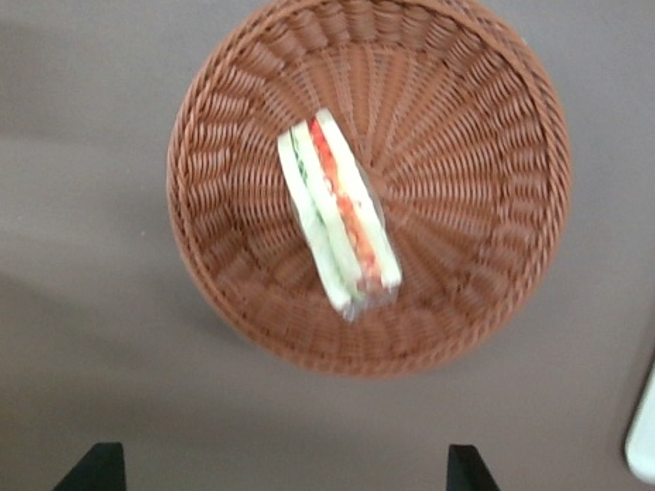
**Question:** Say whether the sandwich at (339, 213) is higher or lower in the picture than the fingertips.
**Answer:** The sandwich at (339, 213) is higher in the picture.

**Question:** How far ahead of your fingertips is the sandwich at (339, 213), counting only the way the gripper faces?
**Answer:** 8.4 inches from the fingertips.

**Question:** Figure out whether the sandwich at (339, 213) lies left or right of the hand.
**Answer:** Going by the photo, right.

